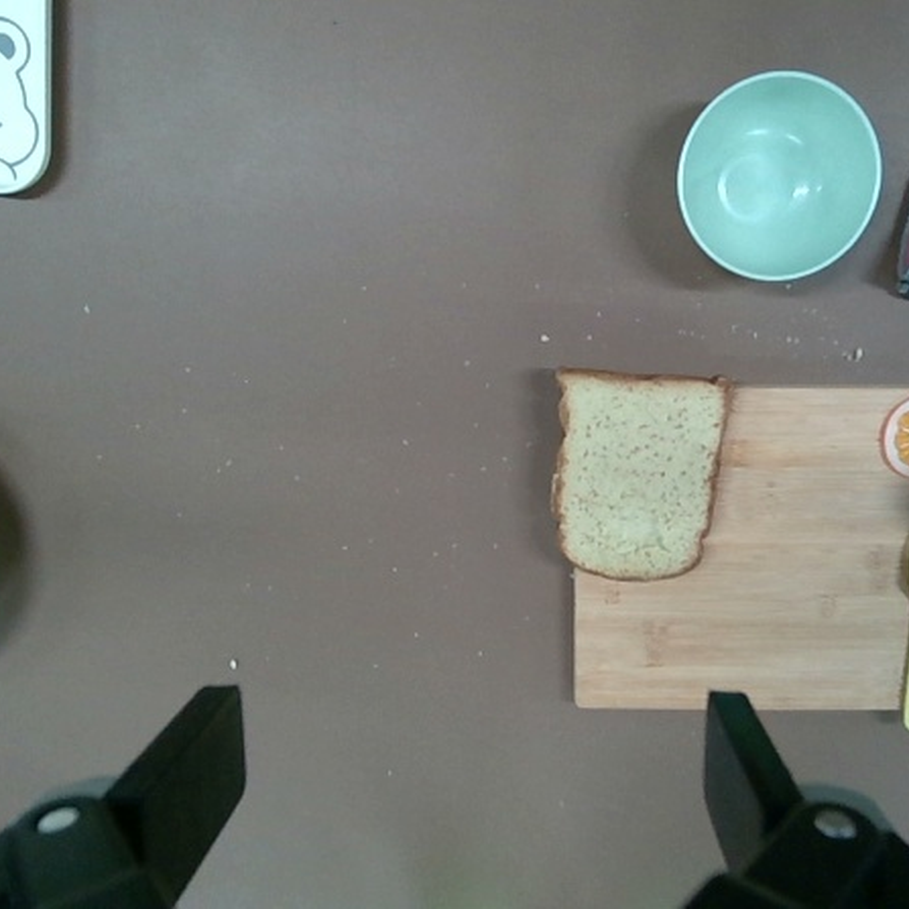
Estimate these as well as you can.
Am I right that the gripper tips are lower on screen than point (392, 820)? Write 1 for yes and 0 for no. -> 0
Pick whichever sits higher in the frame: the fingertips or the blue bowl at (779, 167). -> the blue bowl at (779, 167)
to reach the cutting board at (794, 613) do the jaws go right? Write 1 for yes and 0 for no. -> 1
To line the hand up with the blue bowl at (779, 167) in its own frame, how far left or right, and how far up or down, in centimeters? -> right: 17.1; up: 18.3
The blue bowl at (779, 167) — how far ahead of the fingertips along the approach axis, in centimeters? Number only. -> 35.8
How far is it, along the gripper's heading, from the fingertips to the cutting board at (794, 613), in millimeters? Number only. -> 383
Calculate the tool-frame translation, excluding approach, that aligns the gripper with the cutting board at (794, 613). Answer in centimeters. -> right: 20.0; down: 12.0
